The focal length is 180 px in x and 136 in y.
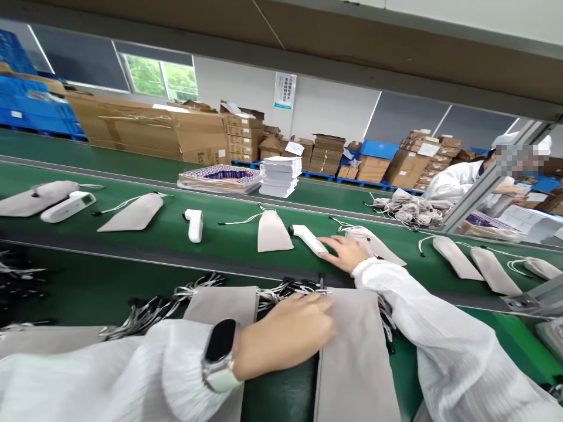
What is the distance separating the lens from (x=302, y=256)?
0.41 m

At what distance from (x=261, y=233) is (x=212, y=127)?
114.9 centimetres

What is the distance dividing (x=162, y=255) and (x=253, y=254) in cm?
17.0

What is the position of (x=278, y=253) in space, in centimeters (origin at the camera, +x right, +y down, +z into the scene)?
(-0.4, 12.8, 42.4)

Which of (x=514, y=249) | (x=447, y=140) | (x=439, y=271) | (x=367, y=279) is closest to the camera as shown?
(x=367, y=279)

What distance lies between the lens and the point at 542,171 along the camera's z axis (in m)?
2.28

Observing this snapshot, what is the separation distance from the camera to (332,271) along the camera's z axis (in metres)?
0.36

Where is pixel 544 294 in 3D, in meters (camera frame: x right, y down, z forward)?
(0.517, 0.222, 0.251)

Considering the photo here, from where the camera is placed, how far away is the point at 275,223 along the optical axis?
1.629ft

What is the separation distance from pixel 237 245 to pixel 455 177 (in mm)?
1080

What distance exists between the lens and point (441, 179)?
799 mm

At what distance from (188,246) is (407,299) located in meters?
0.44

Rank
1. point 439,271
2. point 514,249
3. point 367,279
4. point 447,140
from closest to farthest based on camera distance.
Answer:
point 367,279 < point 439,271 < point 514,249 < point 447,140

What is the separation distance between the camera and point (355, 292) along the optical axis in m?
0.27

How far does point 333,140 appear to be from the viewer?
276.3 centimetres

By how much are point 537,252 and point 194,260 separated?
108.9cm

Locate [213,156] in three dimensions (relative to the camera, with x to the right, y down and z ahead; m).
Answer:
(-0.422, -0.470, 1.328)

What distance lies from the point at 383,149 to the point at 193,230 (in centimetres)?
311.8

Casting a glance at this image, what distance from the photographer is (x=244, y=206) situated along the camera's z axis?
646 mm

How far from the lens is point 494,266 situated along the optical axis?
360 mm

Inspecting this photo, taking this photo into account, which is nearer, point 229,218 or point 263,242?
point 263,242

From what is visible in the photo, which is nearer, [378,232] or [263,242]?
[263,242]

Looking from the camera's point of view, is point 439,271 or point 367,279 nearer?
point 367,279
